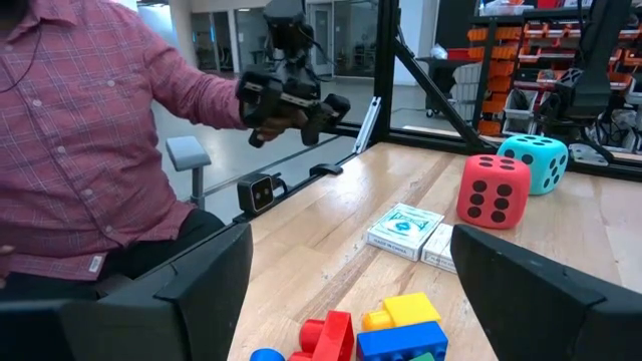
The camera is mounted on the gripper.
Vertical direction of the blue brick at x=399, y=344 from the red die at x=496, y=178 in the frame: down
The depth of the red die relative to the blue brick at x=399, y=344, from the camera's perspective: farther.
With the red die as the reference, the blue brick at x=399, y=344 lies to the left in the picture.
